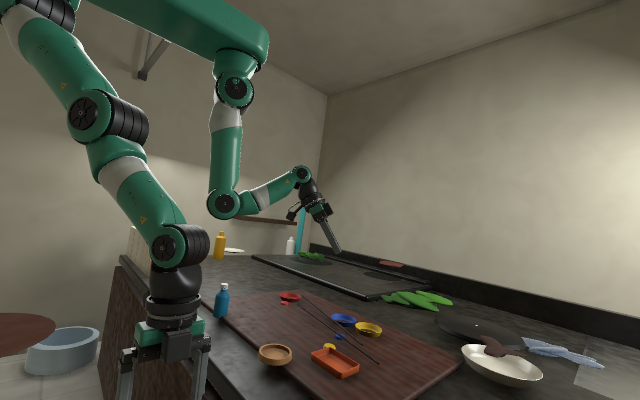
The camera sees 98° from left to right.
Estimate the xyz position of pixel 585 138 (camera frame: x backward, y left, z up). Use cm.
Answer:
(-205.8, -196.7, 45.6)

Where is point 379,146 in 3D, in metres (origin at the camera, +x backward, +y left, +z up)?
(-3.407, -0.730, 0.656)

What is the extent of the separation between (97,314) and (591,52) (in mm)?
4554

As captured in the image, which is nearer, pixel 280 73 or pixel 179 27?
pixel 179 27

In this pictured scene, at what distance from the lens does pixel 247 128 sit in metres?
3.36

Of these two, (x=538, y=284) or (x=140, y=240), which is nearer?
(x=140, y=240)

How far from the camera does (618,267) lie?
6.065 feet

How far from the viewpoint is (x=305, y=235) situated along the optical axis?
405.1 centimetres

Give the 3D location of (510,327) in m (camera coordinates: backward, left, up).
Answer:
(-1.565, -1.074, -0.719)

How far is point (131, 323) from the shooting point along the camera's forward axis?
1.49m

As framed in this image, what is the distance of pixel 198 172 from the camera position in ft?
9.79

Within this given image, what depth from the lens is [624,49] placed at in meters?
1.98

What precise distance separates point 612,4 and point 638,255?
1.83 meters

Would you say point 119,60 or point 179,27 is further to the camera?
point 119,60

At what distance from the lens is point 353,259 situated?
2922 mm

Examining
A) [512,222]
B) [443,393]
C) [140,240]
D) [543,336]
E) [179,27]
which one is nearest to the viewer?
[179,27]

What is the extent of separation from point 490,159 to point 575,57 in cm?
93.8

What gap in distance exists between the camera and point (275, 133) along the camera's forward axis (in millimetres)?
3631

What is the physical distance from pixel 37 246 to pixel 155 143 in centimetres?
121.8

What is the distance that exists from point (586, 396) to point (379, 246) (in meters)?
2.30

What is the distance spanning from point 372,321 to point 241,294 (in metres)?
0.71

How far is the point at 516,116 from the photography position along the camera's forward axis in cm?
239.8

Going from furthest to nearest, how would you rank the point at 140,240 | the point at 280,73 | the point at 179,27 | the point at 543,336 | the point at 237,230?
1. the point at 280,73
2. the point at 237,230
3. the point at 140,240
4. the point at 543,336
5. the point at 179,27
